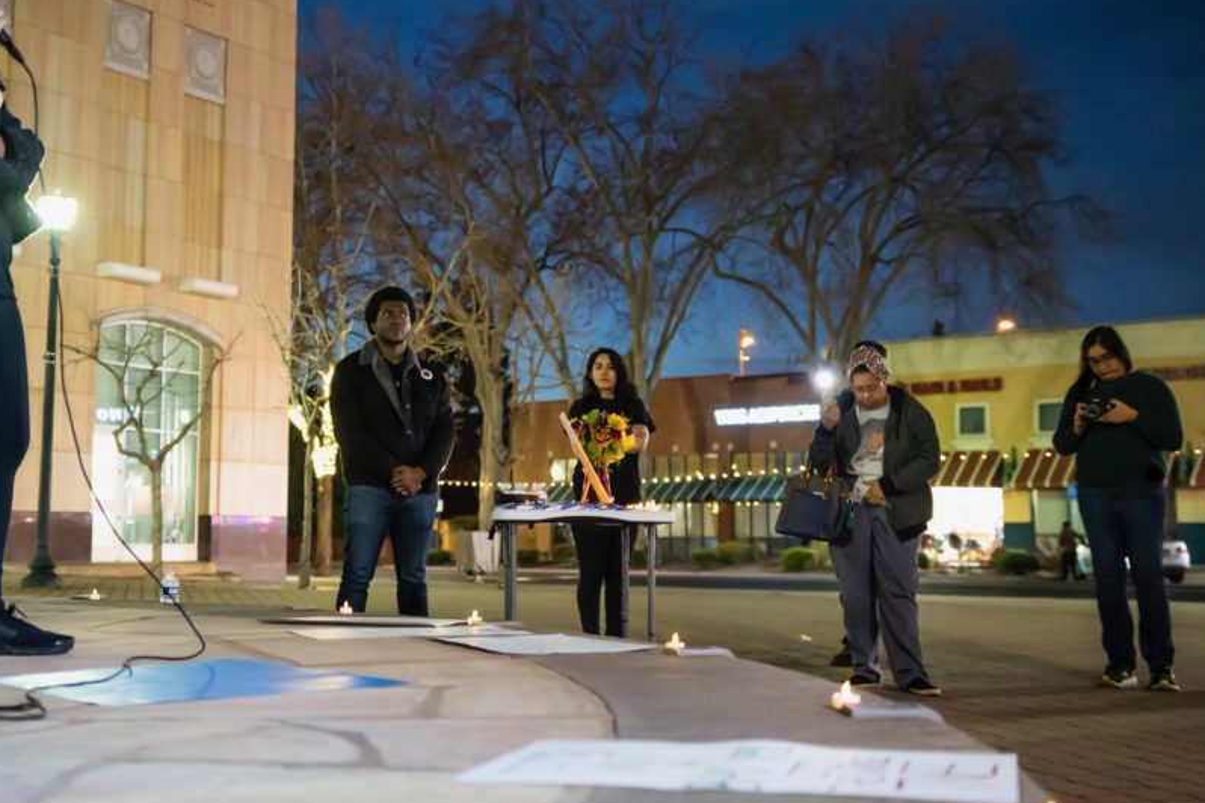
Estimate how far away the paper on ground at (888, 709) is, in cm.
332.8
